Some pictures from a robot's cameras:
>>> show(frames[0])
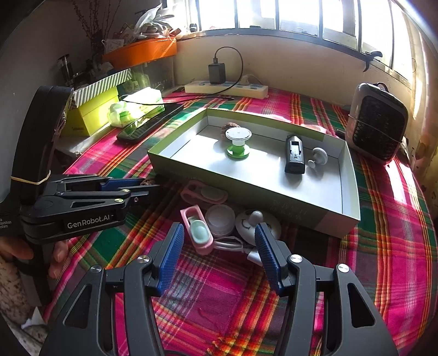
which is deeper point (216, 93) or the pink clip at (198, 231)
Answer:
The more distant is point (216, 93).
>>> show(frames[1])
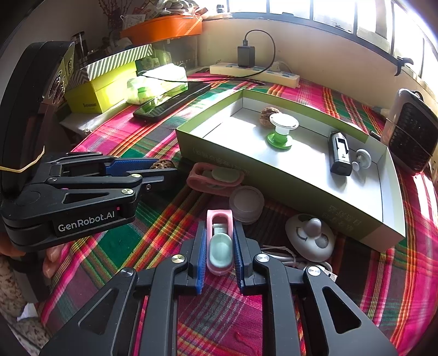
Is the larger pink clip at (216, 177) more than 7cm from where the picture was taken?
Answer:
yep
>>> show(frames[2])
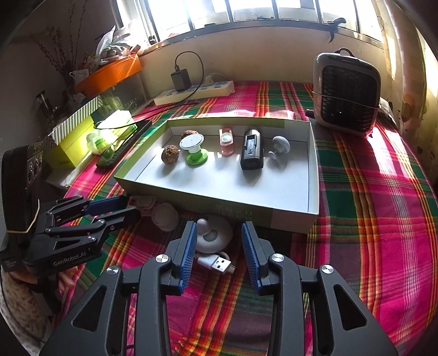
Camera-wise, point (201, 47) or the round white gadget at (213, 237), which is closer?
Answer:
The round white gadget at (213, 237).
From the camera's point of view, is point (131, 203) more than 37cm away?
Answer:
nope
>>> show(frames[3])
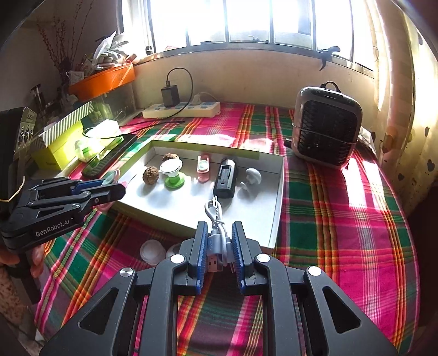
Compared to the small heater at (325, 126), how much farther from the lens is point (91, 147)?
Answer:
It's 11.6cm farther away.
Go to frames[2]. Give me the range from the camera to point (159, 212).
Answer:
That's 16.8cm.
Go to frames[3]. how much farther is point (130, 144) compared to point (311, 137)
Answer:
12.4cm more distance.
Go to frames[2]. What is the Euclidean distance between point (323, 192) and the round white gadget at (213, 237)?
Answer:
Roughly 13.0cm.
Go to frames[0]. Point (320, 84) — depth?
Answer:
It's about 40.1cm away.
